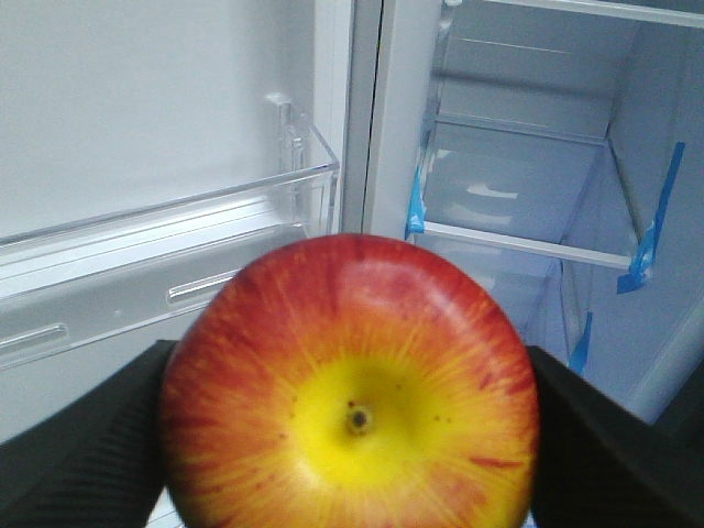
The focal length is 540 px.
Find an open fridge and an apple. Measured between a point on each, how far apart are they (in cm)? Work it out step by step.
Open fridge: at (528, 165), depth ≈ 109.4 cm
Apple: at (352, 375), depth ≈ 9.4 cm
Gap across the image ≈ 40.1 cm
Depth gap = 109.4 - 9.4 = 100.0 cm
Distance = √(gap across the image² + depth gap²) = √(40.1² + 100.0²) = 107.7 cm
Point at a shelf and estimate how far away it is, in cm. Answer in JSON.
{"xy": [528, 245], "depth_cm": 74.1}
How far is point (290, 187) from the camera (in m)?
0.394
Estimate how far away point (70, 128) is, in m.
0.323
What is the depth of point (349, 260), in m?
0.099
